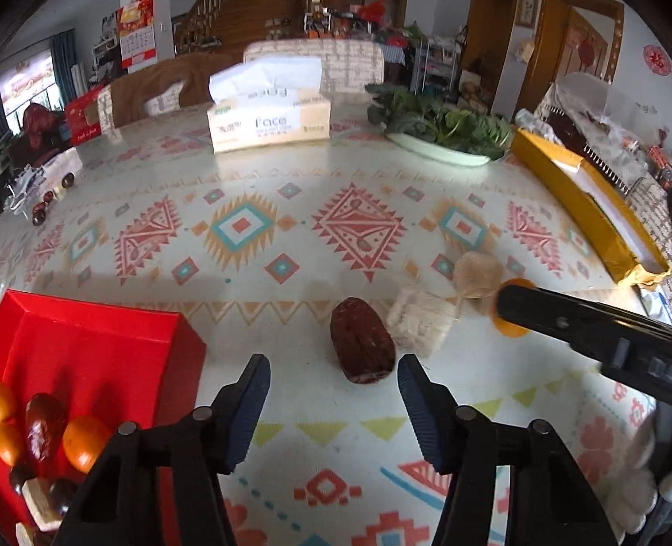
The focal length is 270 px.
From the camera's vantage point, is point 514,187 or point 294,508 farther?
point 514,187

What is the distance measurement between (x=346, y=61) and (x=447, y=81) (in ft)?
10.94

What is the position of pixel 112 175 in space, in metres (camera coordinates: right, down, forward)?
(-0.317, -0.145, 0.271)

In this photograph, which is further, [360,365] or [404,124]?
[404,124]

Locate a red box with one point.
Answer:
[91, 344]

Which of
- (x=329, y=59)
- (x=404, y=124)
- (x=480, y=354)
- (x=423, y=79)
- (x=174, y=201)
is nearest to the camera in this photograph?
(x=480, y=354)

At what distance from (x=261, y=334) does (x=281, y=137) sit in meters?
0.24

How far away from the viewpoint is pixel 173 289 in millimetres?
161

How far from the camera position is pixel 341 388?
0.424 feet

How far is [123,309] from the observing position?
4.24 inches

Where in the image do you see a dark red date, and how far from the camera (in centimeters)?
(362, 346), 11.9 centimeters

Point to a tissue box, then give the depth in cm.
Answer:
[268,118], 26.0 cm

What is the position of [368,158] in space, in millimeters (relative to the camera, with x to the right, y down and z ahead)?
(36, -127, 281)

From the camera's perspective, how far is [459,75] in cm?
265.3

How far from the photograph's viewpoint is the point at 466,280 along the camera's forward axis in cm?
15.8

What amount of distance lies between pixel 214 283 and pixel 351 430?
0.401 feet

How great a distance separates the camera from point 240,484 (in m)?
0.09

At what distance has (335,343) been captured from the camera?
0.13 meters

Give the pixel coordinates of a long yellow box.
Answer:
(591,207)

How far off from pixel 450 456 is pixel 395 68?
11.066 ft

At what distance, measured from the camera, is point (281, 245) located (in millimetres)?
189
